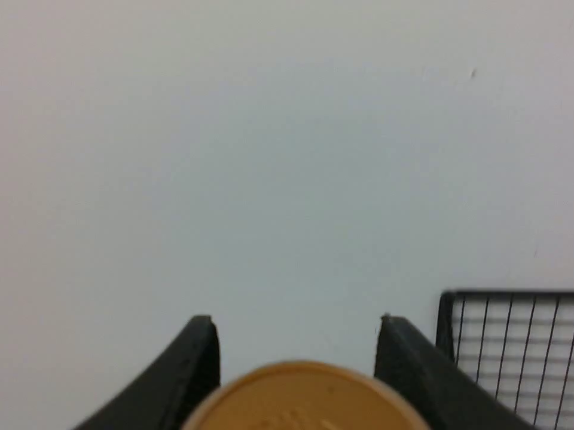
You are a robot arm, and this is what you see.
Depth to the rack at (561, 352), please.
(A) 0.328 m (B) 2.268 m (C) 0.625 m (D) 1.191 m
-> (A) 0.328 m
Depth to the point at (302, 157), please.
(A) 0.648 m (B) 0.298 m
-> (B) 0.298 m
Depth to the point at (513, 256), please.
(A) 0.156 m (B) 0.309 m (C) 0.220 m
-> (B) 0.309 m
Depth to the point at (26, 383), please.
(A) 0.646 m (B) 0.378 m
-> (B) 0.378 m
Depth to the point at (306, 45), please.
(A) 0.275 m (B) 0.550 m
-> (A) 0.275 m
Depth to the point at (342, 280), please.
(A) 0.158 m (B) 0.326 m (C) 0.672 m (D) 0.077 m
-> (B) 0.326 m
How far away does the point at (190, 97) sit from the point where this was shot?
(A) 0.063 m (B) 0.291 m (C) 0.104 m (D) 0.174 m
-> (B) 0.291 m
